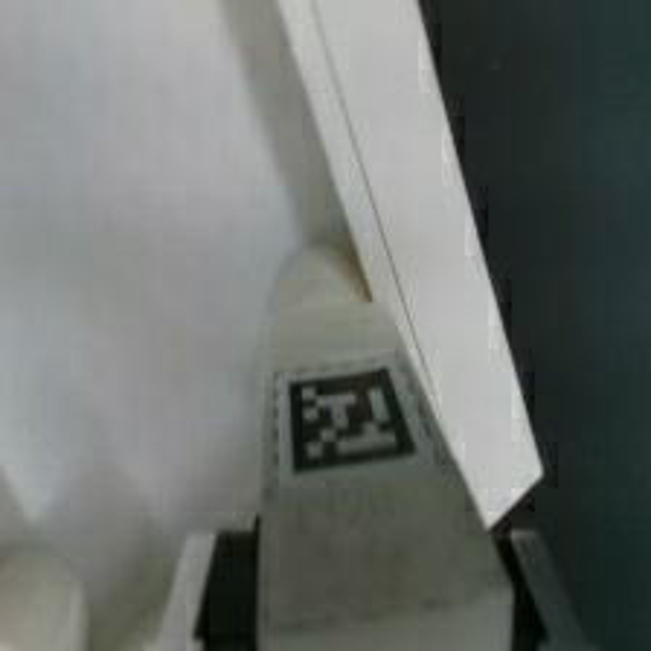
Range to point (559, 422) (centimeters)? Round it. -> Roughly 16 cm
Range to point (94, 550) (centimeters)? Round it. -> Roughly 16 cm
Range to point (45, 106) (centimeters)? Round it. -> Roughly 13 cm
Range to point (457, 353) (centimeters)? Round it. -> Roughly 12 cm
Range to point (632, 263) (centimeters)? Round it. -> Roughly 15 cm
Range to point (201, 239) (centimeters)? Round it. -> Roughly 14 cm
